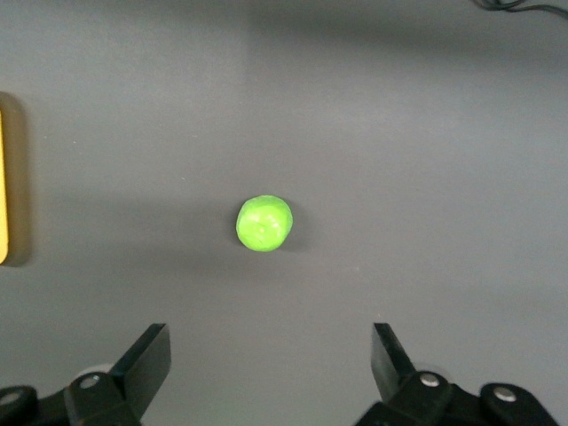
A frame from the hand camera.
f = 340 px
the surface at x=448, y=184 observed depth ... 48 centimeters
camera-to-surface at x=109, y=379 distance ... 11 centimeters
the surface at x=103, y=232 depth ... 52 centimeters
